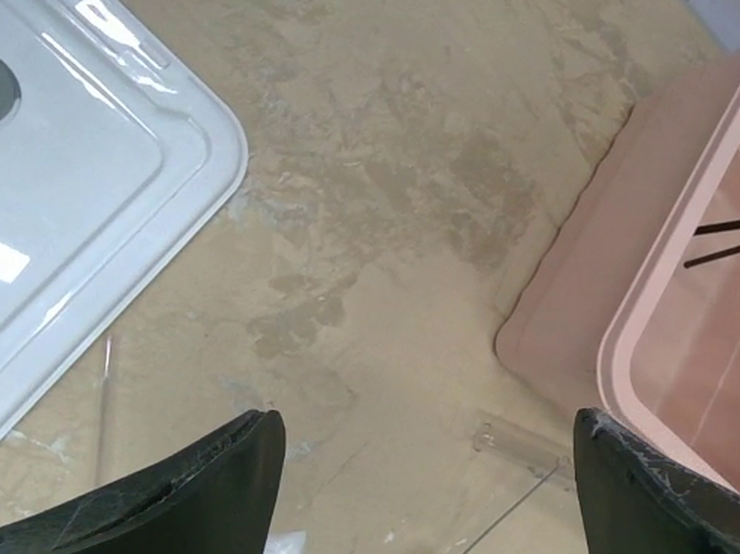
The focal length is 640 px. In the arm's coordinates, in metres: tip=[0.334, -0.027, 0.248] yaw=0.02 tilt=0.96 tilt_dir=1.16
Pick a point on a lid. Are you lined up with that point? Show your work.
Lid: at (31, 149)
Spot straight below the gripper: (225, 364)
Gap right in the picture ≈ -0.089 m
Gap up in the picture ≈ 0.102 m
Picture right, in the arm's axes = (cos(yaw), sin(yaw)) = (cos(0.02), sin(0.02)) = (1.000, 0.020)
Picture up, in the arm's axes = (-sin(yaw), cos(yaw)) = (-0.020, 1.000)
Move = gap right × picture right + gap up × picture up = -0.089 × (1.000, 0.020) + 0.102 × (-0.020, 1.000) = (-0.091, 0.100) m
Target = tip + move = (0.334, -0.027) + (-0.091, 0.100) = (0.243, 0.073) m
Distance to move = √((-0.091)² + 0.100²) = 0.135 m
Lined up (within 0.02 m)? 0.135 ≥ 0.02, so no
